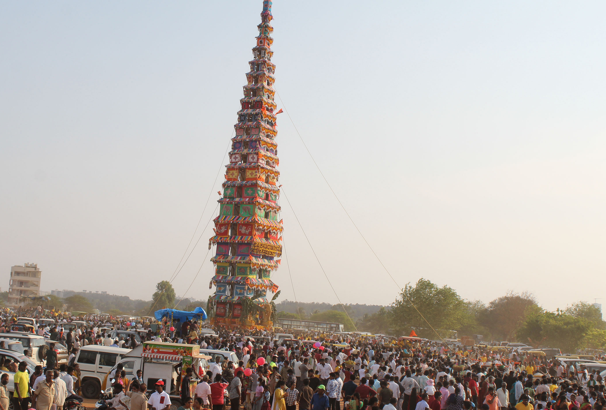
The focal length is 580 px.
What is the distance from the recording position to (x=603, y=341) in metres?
62.9

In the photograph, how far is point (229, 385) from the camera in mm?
17033

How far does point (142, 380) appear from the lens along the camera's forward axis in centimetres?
1537

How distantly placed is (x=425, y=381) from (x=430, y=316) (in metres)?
54.1

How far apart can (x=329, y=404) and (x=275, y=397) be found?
1.81 metres

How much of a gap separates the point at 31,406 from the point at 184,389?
3.43 meters

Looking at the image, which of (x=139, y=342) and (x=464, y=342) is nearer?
(x=139, y=342)

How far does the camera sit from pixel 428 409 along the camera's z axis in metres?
13.2

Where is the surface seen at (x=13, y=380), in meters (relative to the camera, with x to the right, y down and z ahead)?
(-7.02, 4.27, 13.81)

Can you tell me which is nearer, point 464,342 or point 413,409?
point 413,409

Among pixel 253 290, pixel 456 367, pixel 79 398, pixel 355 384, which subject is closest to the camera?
pixel 79 398

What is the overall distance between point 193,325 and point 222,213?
21.2m

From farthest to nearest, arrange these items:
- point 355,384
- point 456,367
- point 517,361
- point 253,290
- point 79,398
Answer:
point 253,290 → point 517,361 → point 456,367 → point 355,384 → point 79,398

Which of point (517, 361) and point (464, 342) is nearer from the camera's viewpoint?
point (517, 361)

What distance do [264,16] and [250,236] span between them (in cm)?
2413

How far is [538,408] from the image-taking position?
42.5 ft

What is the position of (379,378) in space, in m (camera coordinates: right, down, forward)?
(2.43, 5.50, 18.48)

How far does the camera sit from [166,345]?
51.8 feet

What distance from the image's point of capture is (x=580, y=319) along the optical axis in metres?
64.4

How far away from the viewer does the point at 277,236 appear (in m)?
59.9

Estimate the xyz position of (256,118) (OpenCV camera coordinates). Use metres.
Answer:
(-4.78, -8.85, 59.55)

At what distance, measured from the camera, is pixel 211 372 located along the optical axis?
15.8 meters

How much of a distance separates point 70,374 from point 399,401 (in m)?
9.41
